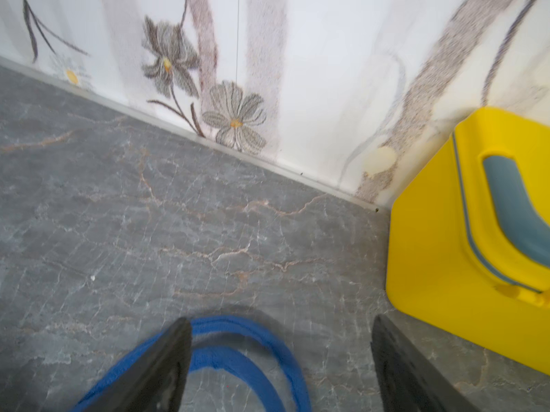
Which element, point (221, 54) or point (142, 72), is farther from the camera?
point (142, 72)

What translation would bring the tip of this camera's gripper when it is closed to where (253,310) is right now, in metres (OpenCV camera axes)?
(-0.023, 0.050, 0.140)

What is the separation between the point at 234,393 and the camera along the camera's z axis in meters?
0.201

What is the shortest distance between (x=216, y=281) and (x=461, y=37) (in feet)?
1.015

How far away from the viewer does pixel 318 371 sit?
0.217m

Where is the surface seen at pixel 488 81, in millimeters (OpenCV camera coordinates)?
(198, -107, 209)

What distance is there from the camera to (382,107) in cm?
25.6

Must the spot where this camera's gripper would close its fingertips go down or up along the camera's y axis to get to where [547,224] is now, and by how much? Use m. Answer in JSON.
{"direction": "up", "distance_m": 0.038}

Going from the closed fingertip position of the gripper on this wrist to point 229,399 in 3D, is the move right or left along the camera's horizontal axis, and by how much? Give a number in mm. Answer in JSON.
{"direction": "left", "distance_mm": 40}

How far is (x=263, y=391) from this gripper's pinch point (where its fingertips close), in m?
0.146

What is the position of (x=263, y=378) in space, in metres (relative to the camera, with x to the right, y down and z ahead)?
(-0.009, 0.141, 0.207)

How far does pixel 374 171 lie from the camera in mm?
318

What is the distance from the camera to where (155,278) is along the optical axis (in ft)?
0.783

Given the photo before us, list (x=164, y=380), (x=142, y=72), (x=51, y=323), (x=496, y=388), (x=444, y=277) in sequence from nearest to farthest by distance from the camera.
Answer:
(x=164, y=380) → (x=444, y=277) → (x=51, y=323) → (x=496, y=388) → (x=142, y=72)

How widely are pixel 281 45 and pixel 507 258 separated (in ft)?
0.840

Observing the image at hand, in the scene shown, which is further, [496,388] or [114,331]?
[496,388]

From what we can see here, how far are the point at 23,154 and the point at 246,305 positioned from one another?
325 millimetres

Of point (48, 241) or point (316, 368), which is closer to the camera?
point (316, 368)

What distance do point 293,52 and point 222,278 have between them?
0.781ft

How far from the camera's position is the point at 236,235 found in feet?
0.908

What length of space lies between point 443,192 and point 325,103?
0.153 meters

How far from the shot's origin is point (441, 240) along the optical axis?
0.191 m

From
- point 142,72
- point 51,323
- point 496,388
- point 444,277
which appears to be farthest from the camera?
point 142,72

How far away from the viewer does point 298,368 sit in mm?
216

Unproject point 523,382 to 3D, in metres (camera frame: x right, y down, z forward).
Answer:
(0.253, 0.168, 0.237)

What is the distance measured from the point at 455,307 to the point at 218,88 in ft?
1.119

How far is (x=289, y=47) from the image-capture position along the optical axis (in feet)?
0.801
